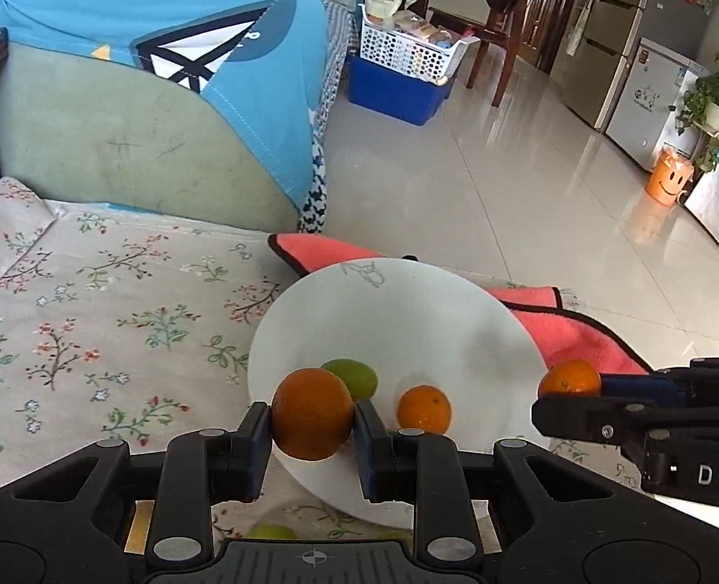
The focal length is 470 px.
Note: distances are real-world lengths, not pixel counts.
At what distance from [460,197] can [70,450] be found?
125.6cm

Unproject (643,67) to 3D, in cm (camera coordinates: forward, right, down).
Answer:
(221.4, 174.5, -134.1)

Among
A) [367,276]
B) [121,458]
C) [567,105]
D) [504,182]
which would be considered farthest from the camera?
[567,105]

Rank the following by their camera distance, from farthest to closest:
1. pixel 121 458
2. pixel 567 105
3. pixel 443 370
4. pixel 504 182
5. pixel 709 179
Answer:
pixel 567 105, pixel 709 179, pixel 504 182, pixel 443 370, pixel 121 458

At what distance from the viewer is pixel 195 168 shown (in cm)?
38.6

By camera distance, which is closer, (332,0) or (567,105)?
(332,0)

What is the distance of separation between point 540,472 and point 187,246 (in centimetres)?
35.5

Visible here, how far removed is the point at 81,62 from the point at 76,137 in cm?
7.4

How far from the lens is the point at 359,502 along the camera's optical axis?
0.762ft

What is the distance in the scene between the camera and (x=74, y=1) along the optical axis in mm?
277

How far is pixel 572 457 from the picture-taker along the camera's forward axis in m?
0.30

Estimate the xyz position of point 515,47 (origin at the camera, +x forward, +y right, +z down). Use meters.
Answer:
(2.107, 0.835, -1.264)

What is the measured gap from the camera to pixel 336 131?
149.3 centimetres

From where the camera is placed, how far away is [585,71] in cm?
279.3

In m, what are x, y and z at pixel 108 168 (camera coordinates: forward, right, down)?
(0.379, -0.230, -0.116)

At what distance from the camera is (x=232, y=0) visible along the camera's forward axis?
0.30 m

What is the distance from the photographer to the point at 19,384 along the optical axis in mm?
232

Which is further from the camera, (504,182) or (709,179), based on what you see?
(709,179)

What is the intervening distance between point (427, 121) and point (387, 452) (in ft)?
6.08

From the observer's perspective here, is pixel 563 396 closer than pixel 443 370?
Yes

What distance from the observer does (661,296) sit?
4.060ft

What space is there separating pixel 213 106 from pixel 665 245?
1800mm

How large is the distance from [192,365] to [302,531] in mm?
130
